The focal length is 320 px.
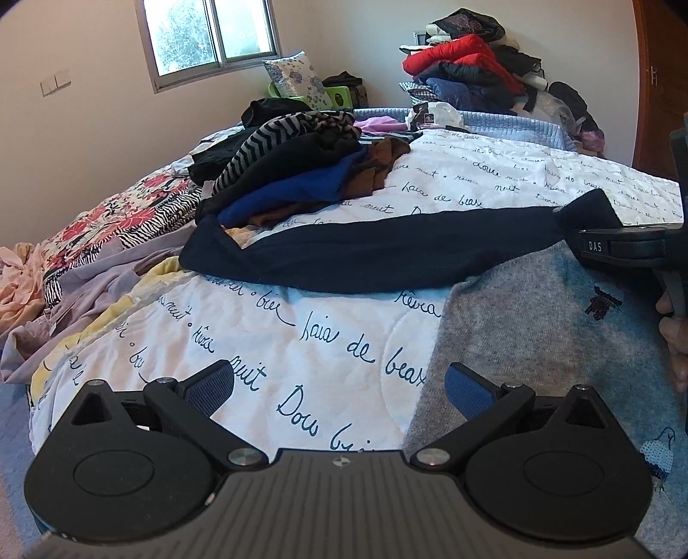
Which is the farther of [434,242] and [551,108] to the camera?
[551,108]

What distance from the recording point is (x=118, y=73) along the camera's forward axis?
1.140 meters

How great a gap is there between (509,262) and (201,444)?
29.2cm

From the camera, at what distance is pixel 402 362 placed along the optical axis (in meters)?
0.220

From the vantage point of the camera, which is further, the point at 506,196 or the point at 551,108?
the point at 551,108

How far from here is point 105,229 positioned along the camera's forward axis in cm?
65.8

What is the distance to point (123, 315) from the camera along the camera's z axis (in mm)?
293

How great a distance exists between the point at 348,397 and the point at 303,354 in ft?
0.173

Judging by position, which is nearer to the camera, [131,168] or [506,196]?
[506,196]

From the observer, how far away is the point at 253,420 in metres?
0.198

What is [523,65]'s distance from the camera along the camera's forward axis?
4.334 feet

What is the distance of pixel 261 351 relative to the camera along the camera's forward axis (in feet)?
0.809

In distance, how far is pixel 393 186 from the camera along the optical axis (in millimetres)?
436

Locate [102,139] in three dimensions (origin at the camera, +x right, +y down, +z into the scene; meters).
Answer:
(-1.266, -0.793, 1.227)

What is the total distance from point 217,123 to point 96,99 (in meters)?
0.844

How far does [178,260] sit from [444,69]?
67.98 inches

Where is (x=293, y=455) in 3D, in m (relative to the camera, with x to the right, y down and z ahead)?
(-0.010, 0.036, 0.062)
